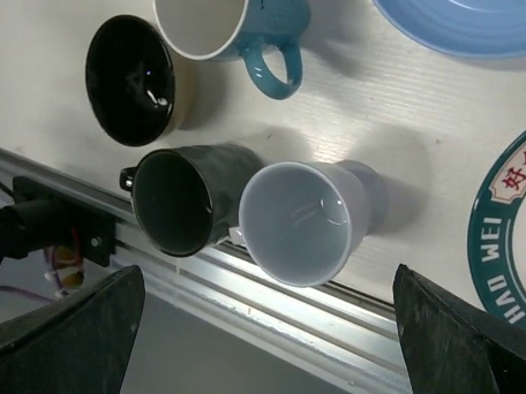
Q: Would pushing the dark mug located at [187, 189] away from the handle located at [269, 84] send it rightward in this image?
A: no
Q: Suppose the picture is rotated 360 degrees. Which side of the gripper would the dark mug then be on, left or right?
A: left
